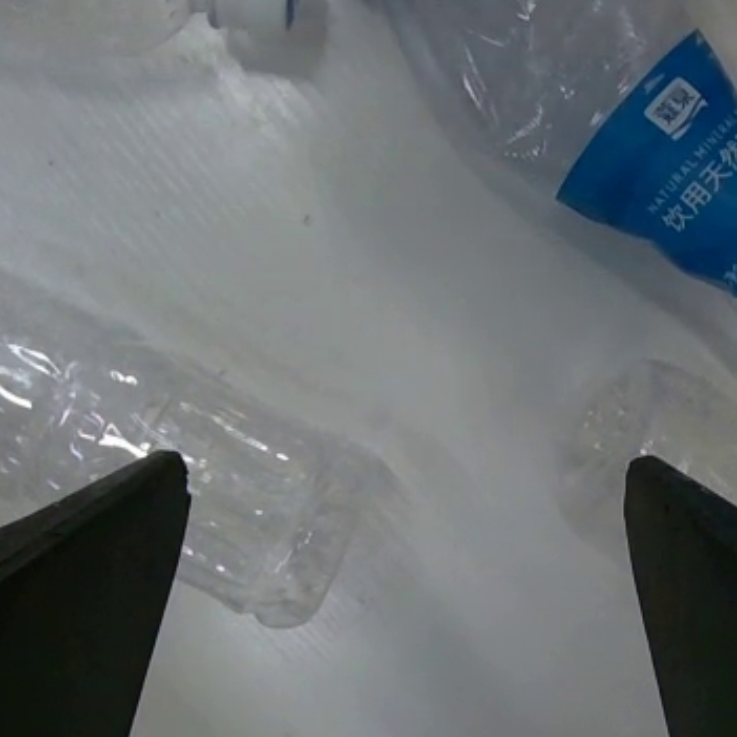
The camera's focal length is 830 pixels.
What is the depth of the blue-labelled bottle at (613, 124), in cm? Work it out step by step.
True size ~ 6.4 cm
Opposite edges: (559, 201), (688, 20)
Size in the image = sqrt((688 - 559)**2 + (201 - 20)**2) = 222 px
Distance = focal length * true size / size in the image = 830 * 6.4 / 222 = 23.9 cm
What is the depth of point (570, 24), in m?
0.24
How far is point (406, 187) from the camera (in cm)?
29.0
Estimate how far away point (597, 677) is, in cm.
31.8
